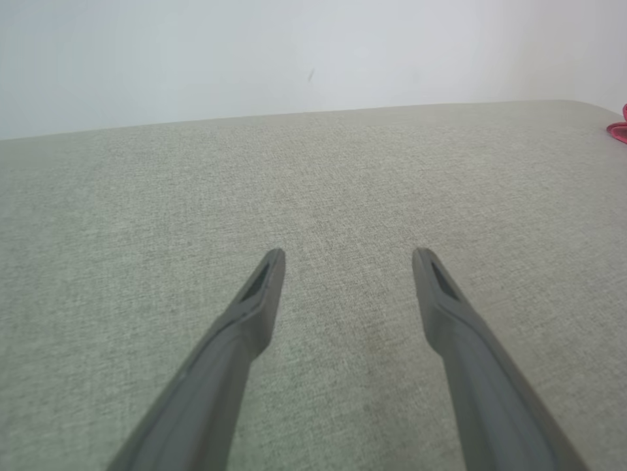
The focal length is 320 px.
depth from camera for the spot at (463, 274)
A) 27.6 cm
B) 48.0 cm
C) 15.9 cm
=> C
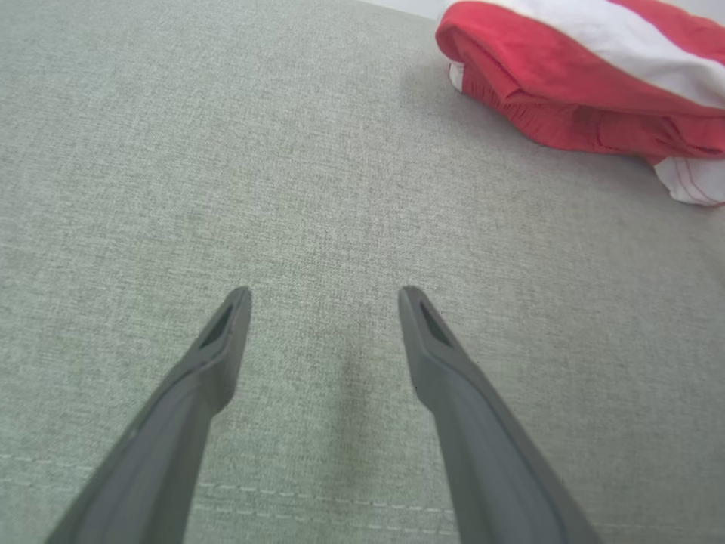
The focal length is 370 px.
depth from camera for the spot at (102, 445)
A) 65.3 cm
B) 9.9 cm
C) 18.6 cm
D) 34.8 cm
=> B
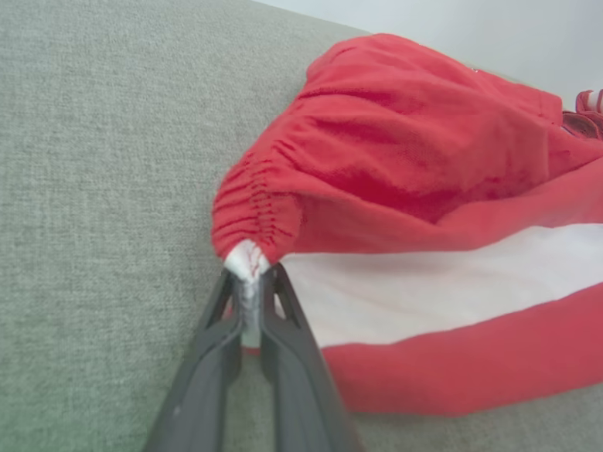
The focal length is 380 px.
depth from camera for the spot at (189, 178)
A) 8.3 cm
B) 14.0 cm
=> B
